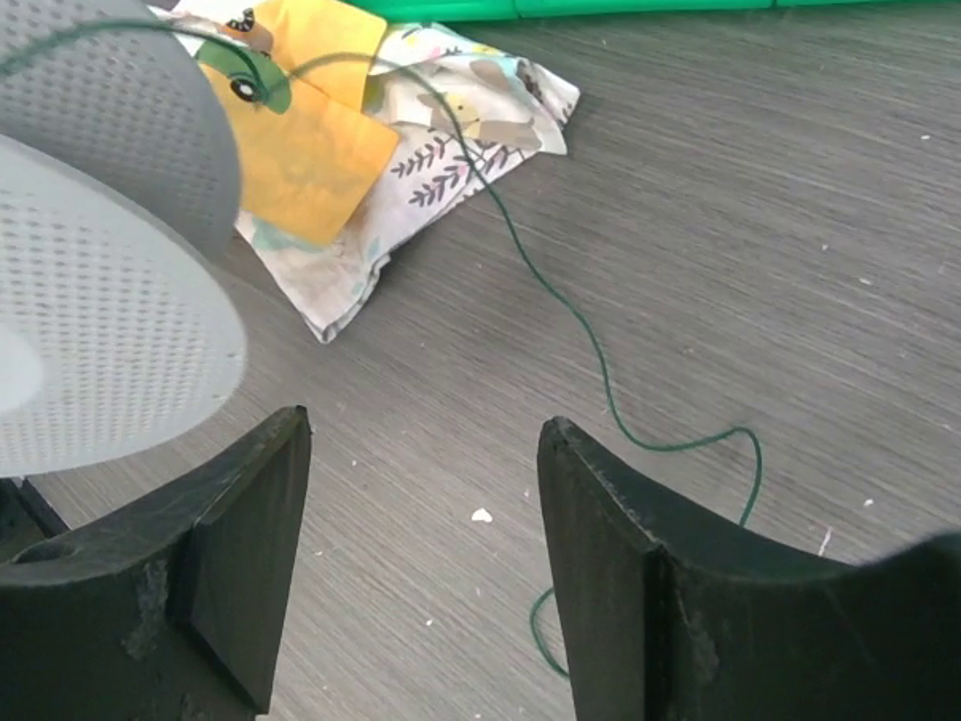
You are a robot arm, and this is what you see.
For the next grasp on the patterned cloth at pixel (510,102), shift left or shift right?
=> Right
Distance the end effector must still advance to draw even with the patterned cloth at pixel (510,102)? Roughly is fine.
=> 24 centimetres
